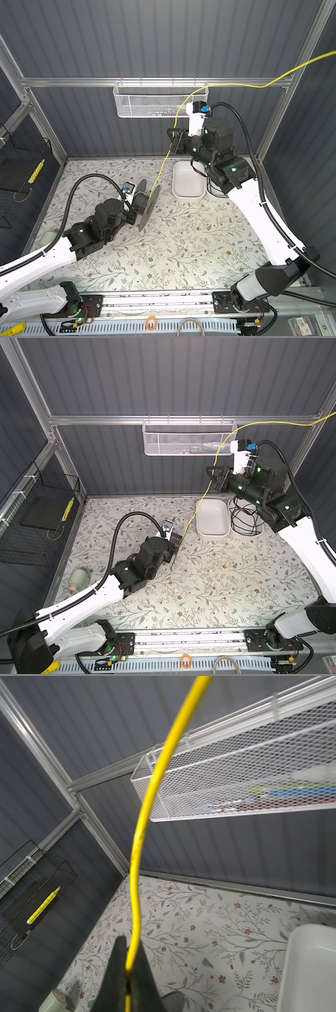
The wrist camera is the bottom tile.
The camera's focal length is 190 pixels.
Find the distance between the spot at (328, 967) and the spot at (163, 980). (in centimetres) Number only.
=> 35.8
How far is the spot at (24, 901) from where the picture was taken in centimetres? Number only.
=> 52.8
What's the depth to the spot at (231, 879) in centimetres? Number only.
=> 69.8
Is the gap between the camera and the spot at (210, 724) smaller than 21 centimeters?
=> no
